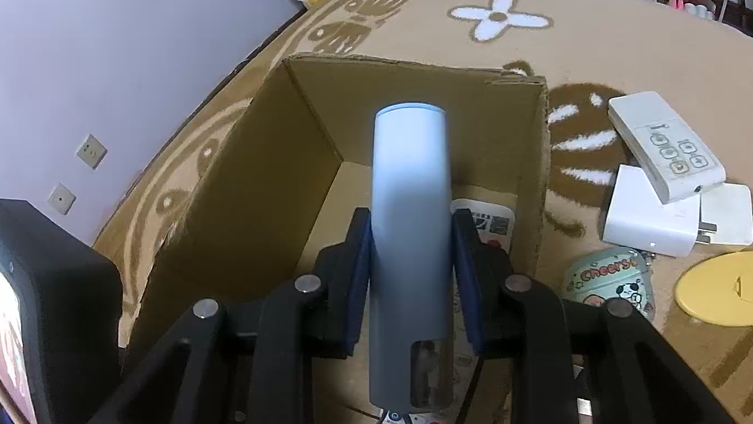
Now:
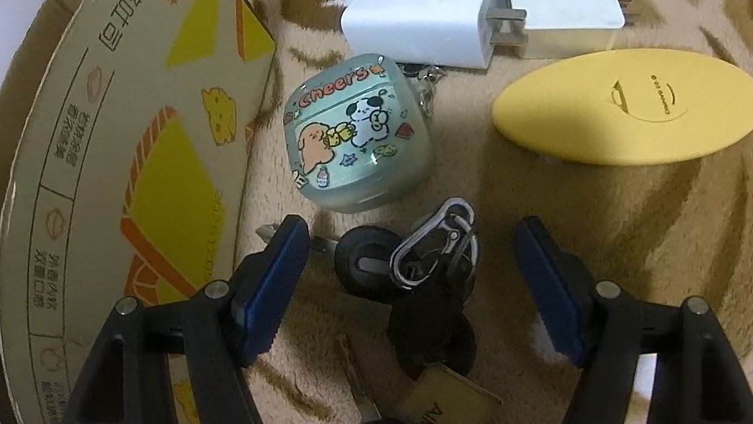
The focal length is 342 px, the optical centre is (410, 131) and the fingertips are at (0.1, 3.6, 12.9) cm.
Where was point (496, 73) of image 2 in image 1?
[679, 260]
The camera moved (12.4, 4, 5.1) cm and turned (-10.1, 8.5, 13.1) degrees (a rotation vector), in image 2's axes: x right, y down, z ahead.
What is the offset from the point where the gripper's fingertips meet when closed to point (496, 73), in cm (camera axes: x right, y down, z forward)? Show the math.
Match in image 1: (679, 260)
Lens distortion: too large to triangulate
Depth by eye ~ 14.3 cm
Right of the camera = (x - centre x) * depth / focal length = (496 - 410) * 14.3 / 342 = 3.6 cm
Down from the camera = (y - centre y) * depth / focal length = (73 - 131) * 14.3 / 342 = -2.4 cm
Offset = (right, down, depth) - fingertips = (3.6, -2.4, 14.3) - (0.1, 3.6, 12.9) = (3.5, -6.0, 1.4) cm
If I closed now, would that point be between the fingertips? no
